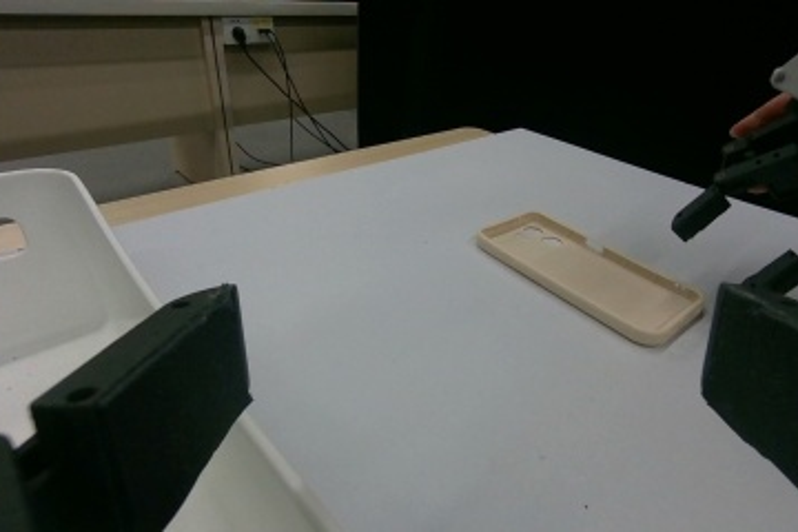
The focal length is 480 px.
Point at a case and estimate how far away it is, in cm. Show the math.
Position in the image: (595, 273)
Endpoints: (487, 228), (688, 327)
Apparent size = √((688 - 487)² + (327 - 228)²) = 224 px
Real size ≈ 17.4 cm
Depth = focal length × real size / apparent size = 480 × 17.4 / 224 = 37.3 cm
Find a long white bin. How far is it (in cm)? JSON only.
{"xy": [34, 289], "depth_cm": 25.3}
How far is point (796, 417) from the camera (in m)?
0.071
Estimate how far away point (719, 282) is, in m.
0.387
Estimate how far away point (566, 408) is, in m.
0.259
